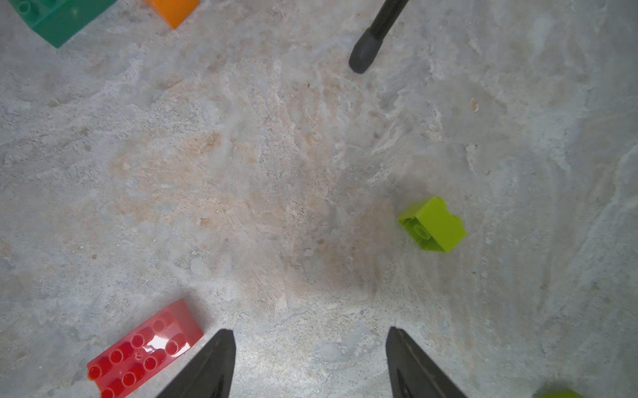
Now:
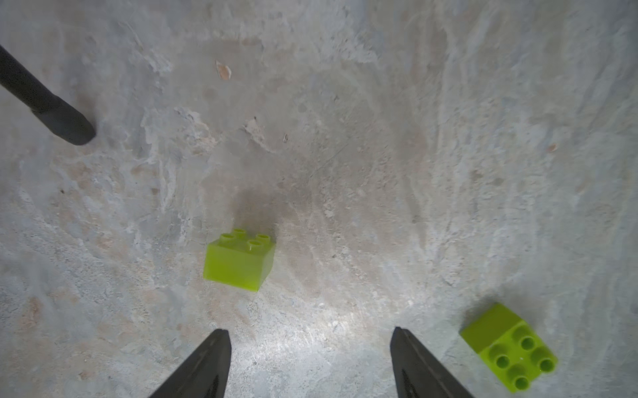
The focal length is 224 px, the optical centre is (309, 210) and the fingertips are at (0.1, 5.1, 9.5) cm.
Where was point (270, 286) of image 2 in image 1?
[414, 261]
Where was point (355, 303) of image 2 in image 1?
[469, 319]
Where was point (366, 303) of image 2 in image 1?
[476, 325]
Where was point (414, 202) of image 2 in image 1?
[547, 275]
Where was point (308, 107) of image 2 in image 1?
[513, 165]
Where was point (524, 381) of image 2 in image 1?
out of view
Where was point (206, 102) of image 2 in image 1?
[450, 112]
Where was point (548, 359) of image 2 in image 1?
out of view
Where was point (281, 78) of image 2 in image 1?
[506, 137]
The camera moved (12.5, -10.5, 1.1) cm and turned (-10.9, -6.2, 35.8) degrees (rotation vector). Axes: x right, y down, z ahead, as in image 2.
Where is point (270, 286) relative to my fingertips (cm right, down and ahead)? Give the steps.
Same point in image 1: (414, 261)
Lens distortion: small
With the camera's turn undone = (414, 261) rotated by (10.9, 6.2, -35.8) degrees = (442, 139)
Shift in x = 442 - 270 = 172 px
Pixels from centre = 442 - 309 = 133 px
Depth = (focal length × move right - pixels from centre × move ahead) / shift = (224 × 12.5 - 133 × 1.1) / 172 = (2800 - 146.3) / 172 = 2653.7 / 172 = 15.4 cm
Right of the camera ≈ -2.7 cm
Down from the camera ≈ 4.9 cm
From the fingertips = (right, down, depth) - fingertips = (-2.7, 4.9, 15.4) - (0.1, 5.1, 9.5) = (-2.8, -0.2, 5.9) cm
Would the fingertips close on that exact spot? no
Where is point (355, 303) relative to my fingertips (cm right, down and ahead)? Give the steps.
Same point in image 1: (469, 319)
Lens distortion: small
With the camera's turn undone = (469, 319) rotated by (10.9, 6.2, -35.8) degrees = (526, 155)
Shift in x = 526 - 355 = 171 px
Pixels from centre = 526 - 309 = 217 px
Depth = (focal length × move right - pixels from centre × move ahead) / shift = (224 × 12.5 - 217 × 1.1) / 171 = (2800 - 238.7) / 171 = 2561.3 / 171 = 15.0 cm
Right of the camera ≈ 3.1 cm
Down from the camera ≈ 5.9 cm
From the fingertips = (right, down, depth) - fingertips = (3.1, 5.9, 15.0) - (0.1, 5.1, 9.5) = (3.0, 0.8, 5.5) cm
Would the fingertips close on that exact spot? no
